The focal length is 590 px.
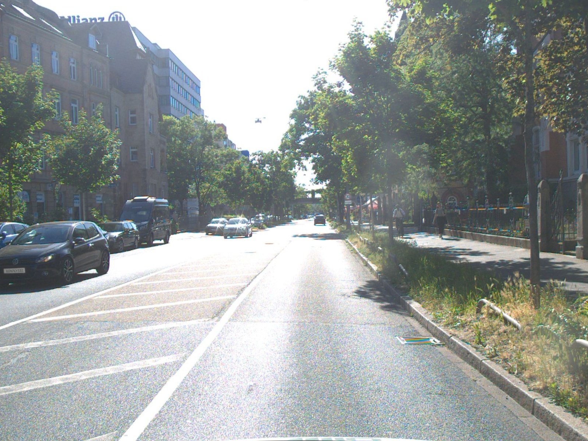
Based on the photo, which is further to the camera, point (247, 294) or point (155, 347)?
point (247, 294)

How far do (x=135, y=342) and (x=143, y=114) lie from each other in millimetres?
55818

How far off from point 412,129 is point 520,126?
2015 centimetres

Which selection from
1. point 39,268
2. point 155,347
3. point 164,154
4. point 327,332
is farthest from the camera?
point 164,154

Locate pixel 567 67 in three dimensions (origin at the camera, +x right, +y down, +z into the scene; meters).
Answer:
(6.27, -3.34, 13.47)

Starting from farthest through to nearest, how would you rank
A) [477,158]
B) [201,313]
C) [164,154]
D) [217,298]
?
[164,154], [477,158], [217,298], [201,313]

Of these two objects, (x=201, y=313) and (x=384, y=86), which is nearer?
(x=201, y=313)

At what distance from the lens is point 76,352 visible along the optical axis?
6.93 metres

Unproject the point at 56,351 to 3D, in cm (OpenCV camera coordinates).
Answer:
(-276, 145, 695)

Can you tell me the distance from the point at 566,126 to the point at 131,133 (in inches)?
2087

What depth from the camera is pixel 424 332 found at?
8.39 m

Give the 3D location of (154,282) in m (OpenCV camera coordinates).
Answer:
(-3.31, 1.40, 14.17)

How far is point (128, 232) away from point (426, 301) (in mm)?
22001

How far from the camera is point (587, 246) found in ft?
46.6

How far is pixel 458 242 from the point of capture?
77.0ft

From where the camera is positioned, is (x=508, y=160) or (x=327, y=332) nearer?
(x=327, y=332)

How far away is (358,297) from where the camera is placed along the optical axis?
11.7 meters

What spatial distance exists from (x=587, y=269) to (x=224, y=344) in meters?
8.38

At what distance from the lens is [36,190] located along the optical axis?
45922 mm

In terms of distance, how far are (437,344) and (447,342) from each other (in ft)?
0.41

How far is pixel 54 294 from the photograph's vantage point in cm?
1243

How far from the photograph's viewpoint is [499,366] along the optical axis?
19.5 ft

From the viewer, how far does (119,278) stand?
607 inches
